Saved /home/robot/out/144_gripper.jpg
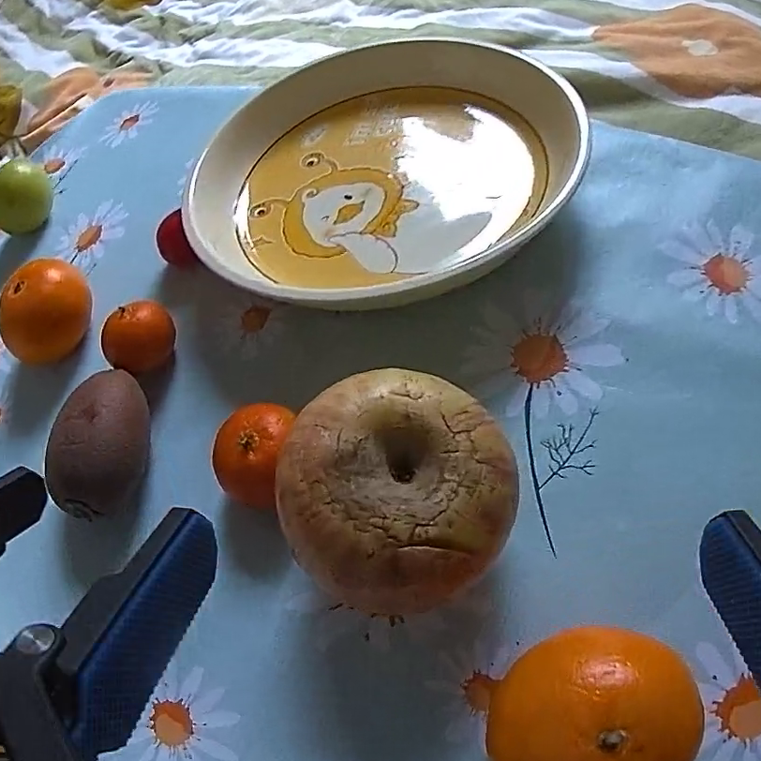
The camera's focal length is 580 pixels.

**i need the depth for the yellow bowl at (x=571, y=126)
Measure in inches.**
10.1 inches

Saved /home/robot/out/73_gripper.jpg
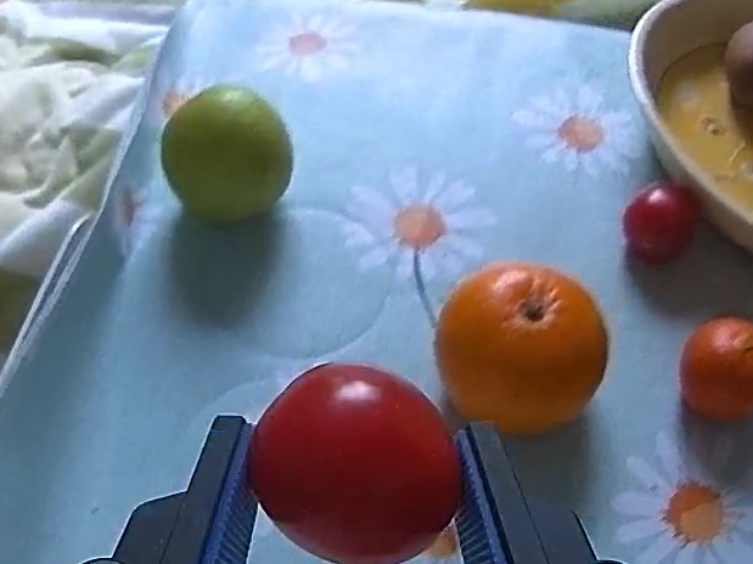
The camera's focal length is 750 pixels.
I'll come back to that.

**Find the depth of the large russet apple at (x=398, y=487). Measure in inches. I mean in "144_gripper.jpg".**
5.8 inches

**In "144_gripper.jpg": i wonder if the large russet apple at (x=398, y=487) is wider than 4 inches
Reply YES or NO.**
NO

